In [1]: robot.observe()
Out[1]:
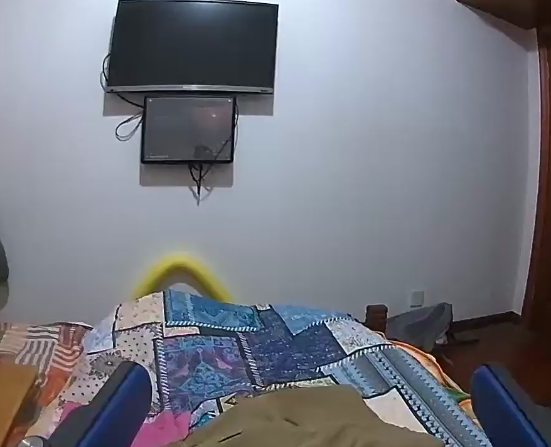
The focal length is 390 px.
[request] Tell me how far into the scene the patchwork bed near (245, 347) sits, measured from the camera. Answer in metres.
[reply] 0.84 m
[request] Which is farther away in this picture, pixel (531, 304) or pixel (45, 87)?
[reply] Pixel (531, 304)
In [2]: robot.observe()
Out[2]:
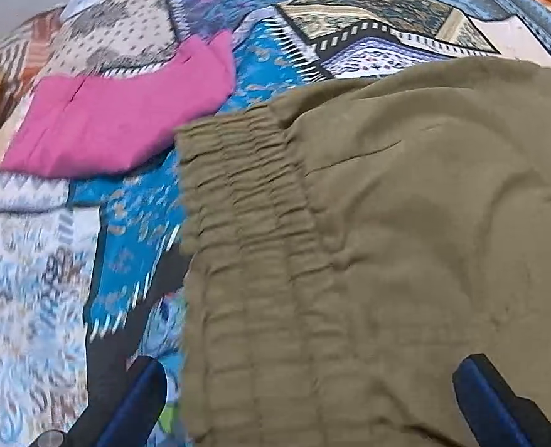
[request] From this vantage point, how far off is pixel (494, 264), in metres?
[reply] 0.13 m
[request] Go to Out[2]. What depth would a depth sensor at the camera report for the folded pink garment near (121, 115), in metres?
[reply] 0.34 m
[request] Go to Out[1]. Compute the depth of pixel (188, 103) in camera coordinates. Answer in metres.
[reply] 1.50 m
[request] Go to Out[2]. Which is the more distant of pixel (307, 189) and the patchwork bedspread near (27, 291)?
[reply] The patchwork bedspread near (27, 291)
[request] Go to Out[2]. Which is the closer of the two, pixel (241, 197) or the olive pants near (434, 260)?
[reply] The olive pants near (434, 260)
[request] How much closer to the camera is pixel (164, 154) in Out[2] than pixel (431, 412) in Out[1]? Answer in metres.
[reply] 0.24 m
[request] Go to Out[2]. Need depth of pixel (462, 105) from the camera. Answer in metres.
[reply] 0.19 m
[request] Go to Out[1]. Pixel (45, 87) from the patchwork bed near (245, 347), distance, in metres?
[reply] 1.42 m
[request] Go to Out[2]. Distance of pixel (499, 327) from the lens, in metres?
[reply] 0.11 m
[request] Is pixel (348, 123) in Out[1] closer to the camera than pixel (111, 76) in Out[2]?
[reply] No
